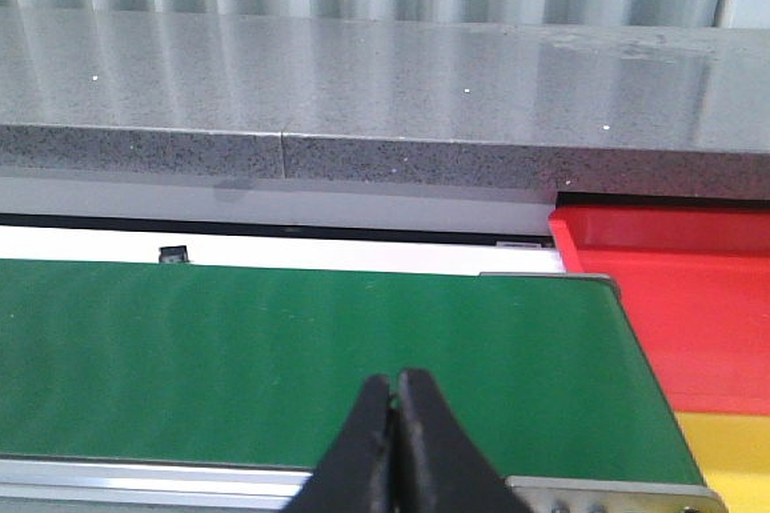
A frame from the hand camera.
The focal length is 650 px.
how far is the yellow tray at column 758, row 473 away from the gripper tips
Measure in inches.
Approx. 11.6 inches
how much do we shift the wrist sideways to center the fingers on the red tray at column 717, row 301
Measure in inches.
Right: 9.0 inches
Robot, how far forward along the gripper's axis is the red tray at column 717, row 301 from your fingertips? Measure in inches.
Approx. 13.3 inches
